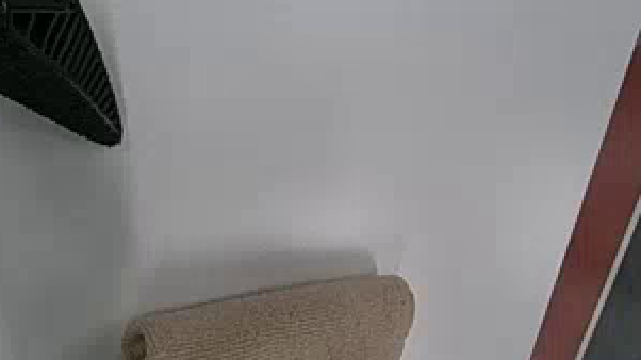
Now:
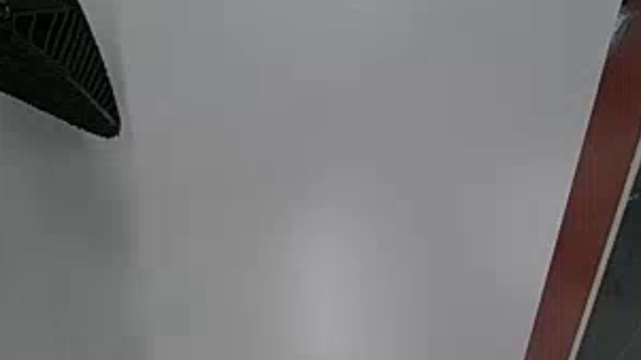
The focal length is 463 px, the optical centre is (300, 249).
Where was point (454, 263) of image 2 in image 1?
[453, 275]
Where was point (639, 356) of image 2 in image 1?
out of view
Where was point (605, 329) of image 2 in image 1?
[617, 325]
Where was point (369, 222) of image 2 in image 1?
[359, 235]
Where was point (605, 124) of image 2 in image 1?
[629, 116]
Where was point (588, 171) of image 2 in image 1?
[608, 164]
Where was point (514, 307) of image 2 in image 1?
[517, 319]
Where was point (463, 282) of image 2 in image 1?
[462, 294]
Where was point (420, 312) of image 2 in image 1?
[414, 326]
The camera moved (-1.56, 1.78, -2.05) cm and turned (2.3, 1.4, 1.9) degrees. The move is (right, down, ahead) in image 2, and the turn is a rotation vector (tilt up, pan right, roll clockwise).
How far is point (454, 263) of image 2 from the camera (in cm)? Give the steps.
In image 1: (453, 275)
Lens distortion: small
With the camera's turn undone = (453, 275) rotated by (-2.3, -1.4, -1.9) degrees = (442, 289)
Parallax in y = 289 - 263 = 26 px
Pixels from centre = 289 - 249 = 40 px
Depth = (focal length · move down - pixels from centre · move ahead) / parallax = (463 · 1.78 - 40 · (-2.05)) / 26 = (824.14 - (-82)) / 26 = 906.14 / 26 = 34.9 cm
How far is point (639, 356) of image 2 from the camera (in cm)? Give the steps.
In image 1: out of view, so can't triangulate
Depth by eye ≈ 372.9 cm
